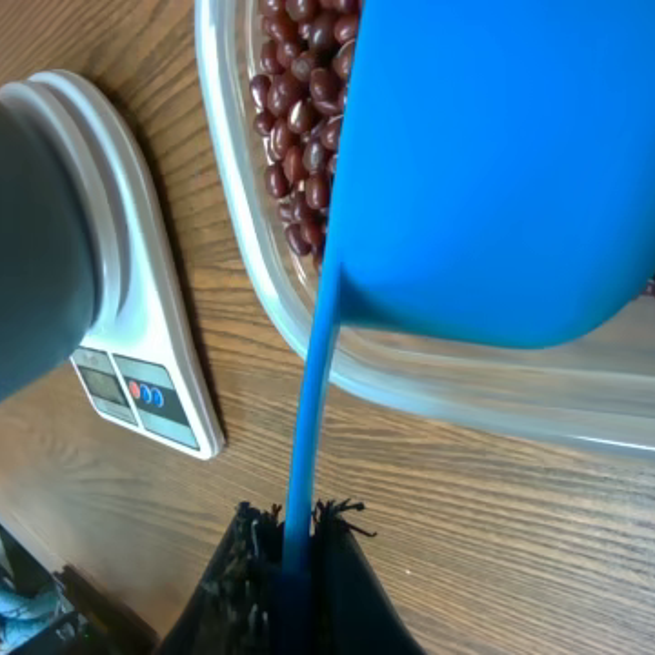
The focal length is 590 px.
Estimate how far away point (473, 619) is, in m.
0.236
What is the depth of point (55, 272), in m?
0.262
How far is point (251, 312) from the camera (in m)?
0.279
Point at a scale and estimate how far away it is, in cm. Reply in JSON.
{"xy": [135, 357], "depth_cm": 33.8}
